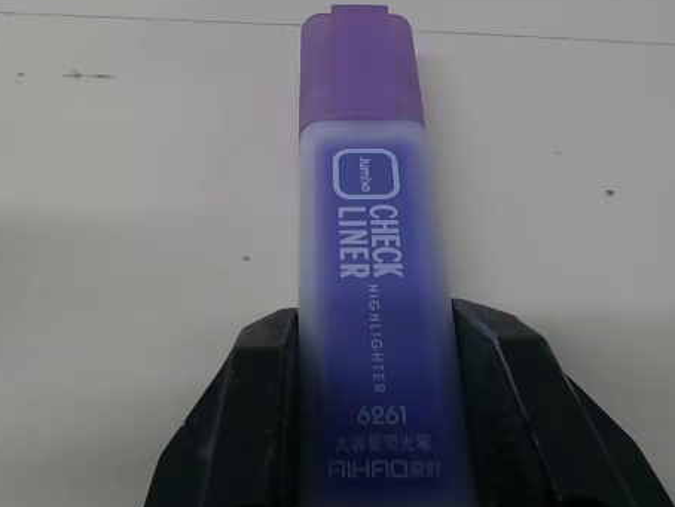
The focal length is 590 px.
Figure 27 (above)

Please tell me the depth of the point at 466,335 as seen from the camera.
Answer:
Around 3.4 inches
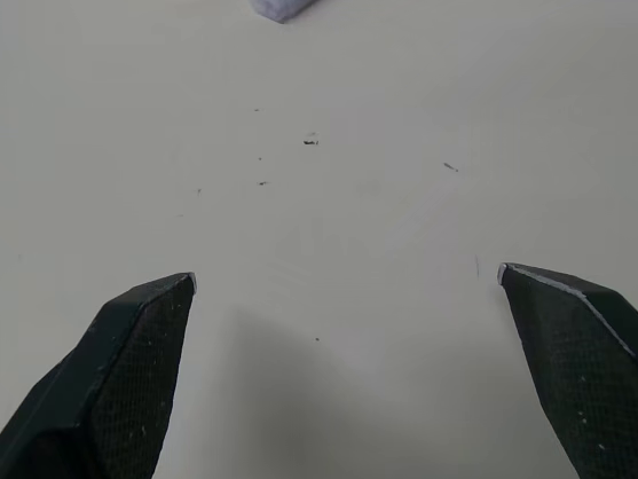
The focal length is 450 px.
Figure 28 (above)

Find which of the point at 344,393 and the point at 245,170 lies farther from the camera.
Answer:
The point at 245,170
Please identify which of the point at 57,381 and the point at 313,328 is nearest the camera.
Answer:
The point at 57,381
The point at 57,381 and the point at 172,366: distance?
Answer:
Around 1.1 inches
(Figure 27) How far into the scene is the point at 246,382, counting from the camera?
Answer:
Around 2.8 inches
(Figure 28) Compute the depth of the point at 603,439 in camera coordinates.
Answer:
Around 2.8 inches
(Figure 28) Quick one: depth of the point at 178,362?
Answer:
Around 3.5 inches
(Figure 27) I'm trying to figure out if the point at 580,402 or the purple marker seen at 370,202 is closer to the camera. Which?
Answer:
The point at 580,402
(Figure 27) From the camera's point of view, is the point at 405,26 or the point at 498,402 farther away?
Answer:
The point at 405,26
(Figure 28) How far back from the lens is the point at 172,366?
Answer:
Around 3.3 inches
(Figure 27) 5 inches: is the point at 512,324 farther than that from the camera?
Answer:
No
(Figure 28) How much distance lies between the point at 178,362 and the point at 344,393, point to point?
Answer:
Around 1.5 inches
